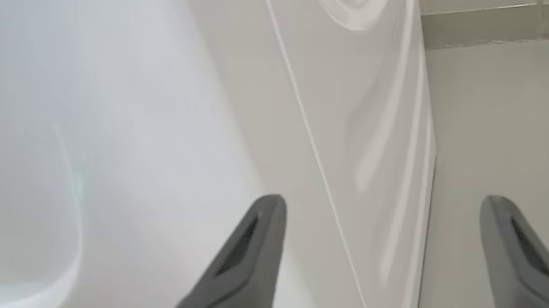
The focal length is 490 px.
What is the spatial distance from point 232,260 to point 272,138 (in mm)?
112

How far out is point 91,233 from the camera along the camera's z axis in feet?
0.801

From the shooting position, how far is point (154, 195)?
0.693 feet

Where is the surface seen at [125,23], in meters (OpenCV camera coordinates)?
(-0.045, -0.039, 0.161)

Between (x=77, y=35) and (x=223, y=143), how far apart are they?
2.21 inches

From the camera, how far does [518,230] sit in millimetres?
88

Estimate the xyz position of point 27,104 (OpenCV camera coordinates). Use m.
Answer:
(-0.103, -0.021, 0.228)

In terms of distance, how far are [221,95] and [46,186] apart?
0.138m

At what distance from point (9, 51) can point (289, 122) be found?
0.362 feet

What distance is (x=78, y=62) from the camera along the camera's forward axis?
17.6 cm

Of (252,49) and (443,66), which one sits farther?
(443,66)

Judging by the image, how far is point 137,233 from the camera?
0.765 ft

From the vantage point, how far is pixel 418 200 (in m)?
0.539

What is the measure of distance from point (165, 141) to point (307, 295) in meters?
0.100

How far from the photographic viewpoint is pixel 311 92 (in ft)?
0.779

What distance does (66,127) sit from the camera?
0.658ft

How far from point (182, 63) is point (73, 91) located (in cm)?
4.7

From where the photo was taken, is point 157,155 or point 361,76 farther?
point 361,76

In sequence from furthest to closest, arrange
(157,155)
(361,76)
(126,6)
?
(361,76), (157,155), (126,6)

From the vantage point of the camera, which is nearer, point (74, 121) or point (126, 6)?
point (126, 6)

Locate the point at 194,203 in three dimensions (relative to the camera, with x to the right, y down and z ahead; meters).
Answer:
(-0.032, 0.020, 0.207)

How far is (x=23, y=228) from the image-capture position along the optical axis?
30.2cm

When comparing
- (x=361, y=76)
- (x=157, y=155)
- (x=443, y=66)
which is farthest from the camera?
(x=443, y=66)
